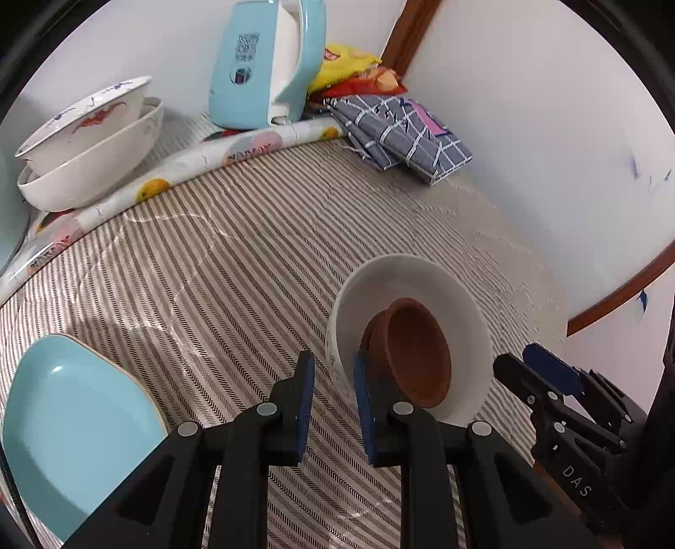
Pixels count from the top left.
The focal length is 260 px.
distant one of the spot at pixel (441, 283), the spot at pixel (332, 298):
The spot at pixel (332, 298)
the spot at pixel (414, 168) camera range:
31.7 centimeters
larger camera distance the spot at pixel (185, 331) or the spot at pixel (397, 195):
The spot at pixel (397, 195)
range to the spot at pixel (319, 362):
18.2 centimeters
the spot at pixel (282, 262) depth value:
21.3 centimeters
